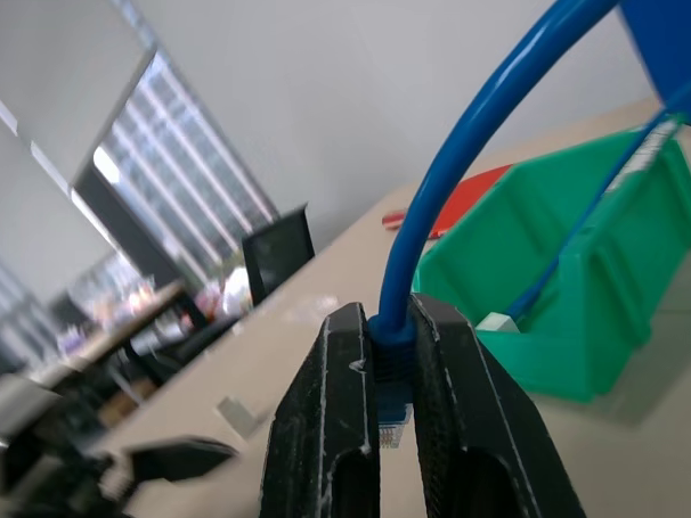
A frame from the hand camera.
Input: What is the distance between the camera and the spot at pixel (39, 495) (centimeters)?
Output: Roughly 22.0 centimeters from the viewpoint.
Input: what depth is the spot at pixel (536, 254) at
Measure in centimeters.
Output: Around 31.5 centimeters.
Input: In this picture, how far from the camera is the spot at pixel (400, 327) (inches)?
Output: Roughly 3.3 inches from the viewpoint.
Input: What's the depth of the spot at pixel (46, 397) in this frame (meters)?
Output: Its depth is about 0.221 meters.
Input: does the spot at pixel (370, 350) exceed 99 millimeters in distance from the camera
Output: No
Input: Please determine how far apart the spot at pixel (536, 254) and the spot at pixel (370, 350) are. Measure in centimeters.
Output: Approximately 27.4 centimeters.
